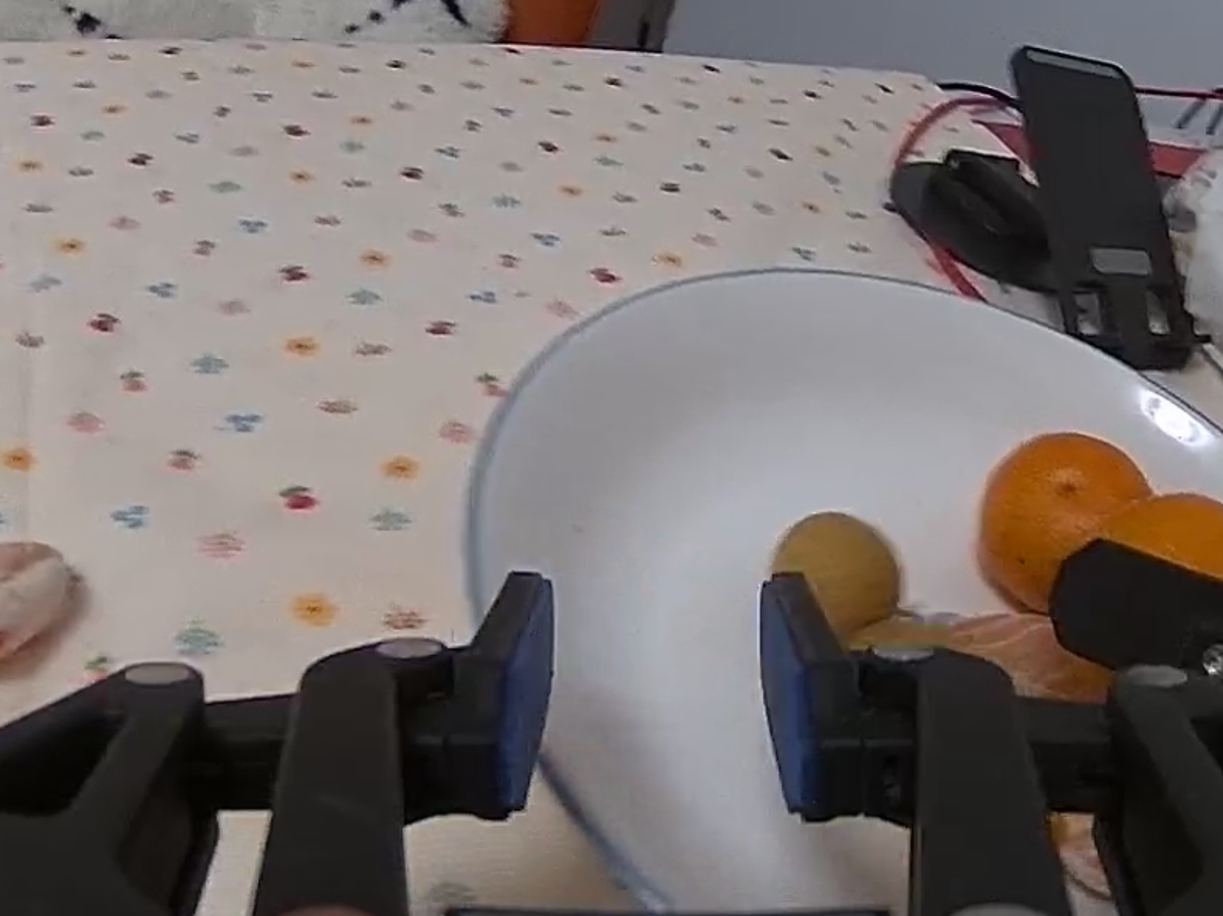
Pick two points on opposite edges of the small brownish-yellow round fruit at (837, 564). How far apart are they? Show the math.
Actual size ≈ 2.7 cm
Endpoints: (796, 524), (889, 615)
Size in the image = sqrt((889 - 796)^2 + (615 - 524)^2) = 130 px
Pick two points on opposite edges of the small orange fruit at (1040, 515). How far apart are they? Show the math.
Actual size ≈ 4.1 cm
Endpoints: (987, 575), (1106, 443)
Size in the image = sqrt((1106 - 987)^2 + (575 - 443)^2) = 178 px
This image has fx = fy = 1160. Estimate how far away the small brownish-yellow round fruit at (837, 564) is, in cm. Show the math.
Depth = focal length * actual size / size in the image = 1160 * 2.7 / 130 = 24.1 cm
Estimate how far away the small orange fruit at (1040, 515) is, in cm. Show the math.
Depth = focal length * actual size / size in the image = 1160 * 4.1 / 178 = 26.7 cm
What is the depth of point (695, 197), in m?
0.396
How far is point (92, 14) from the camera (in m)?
0.594
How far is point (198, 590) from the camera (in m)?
0.213
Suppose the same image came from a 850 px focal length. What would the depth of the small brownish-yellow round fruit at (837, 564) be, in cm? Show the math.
Depth = focal length * actual size / size in the image = 850 * 2.7 / 130 = 17.7 cm
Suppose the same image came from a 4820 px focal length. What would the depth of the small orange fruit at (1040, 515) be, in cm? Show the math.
Depth = focal length * actual size / size in the image = 4820 * 4.1 / 178 = 111.0 cm
